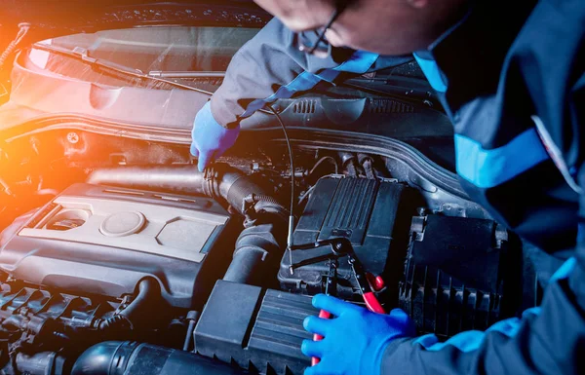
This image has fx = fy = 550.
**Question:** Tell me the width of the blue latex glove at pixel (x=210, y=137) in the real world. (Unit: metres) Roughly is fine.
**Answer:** 0.09 metres

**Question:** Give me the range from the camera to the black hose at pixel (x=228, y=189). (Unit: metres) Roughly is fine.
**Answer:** 1.20 metres

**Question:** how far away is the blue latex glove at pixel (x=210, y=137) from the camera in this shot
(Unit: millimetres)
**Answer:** 1137 millimetres

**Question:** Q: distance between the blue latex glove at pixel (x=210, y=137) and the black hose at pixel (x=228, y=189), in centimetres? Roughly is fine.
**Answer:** 13 centimetres

